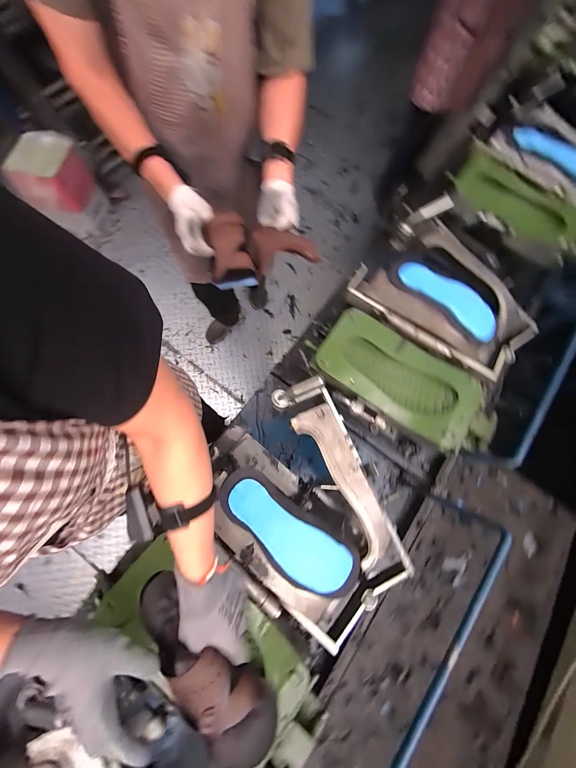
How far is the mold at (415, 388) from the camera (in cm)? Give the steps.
Endpoints: (324, 339), (491, 436)
True size ≈ 41.3 cm
Apparent size = sqrt((491 - 324)^2 + (436 - 339)^2) = 193 px
Focal length ≈ 260 px
Distance = focal length * true size / apparent size = 260 * 41.3 / 193 = 55.6 cm
